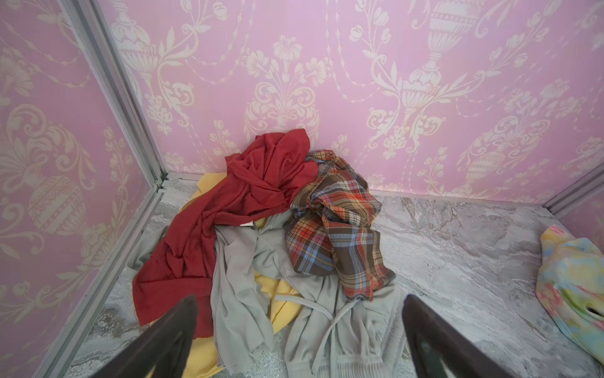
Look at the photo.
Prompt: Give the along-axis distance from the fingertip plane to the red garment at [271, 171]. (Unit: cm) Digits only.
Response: 34.3

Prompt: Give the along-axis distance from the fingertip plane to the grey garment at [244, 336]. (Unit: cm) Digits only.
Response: 12.5

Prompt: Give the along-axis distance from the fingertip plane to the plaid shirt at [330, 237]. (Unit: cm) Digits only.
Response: 22.1

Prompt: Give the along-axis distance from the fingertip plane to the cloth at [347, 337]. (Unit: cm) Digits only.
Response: 13.5

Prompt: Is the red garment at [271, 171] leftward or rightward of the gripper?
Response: left

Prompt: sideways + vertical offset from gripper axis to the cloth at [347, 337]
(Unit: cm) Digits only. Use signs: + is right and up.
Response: [7.6, -26.0]

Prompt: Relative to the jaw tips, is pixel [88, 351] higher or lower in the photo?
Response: lower

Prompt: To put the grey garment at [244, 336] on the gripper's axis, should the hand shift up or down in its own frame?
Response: down

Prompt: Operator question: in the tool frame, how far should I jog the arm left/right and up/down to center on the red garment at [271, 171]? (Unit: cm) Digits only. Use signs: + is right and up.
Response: [-5.4, -8.4]

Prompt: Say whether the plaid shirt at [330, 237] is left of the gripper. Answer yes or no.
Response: no

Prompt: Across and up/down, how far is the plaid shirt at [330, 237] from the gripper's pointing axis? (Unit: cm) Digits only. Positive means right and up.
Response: [5.5, -14.5]

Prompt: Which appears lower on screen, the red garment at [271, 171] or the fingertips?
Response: the fingertips

